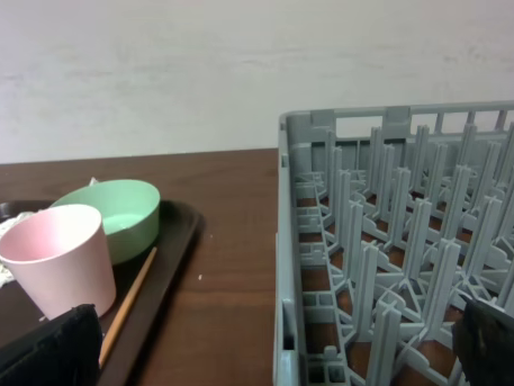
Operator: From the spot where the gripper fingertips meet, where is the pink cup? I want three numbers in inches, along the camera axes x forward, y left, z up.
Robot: (8.4, 7.5, 0.1)
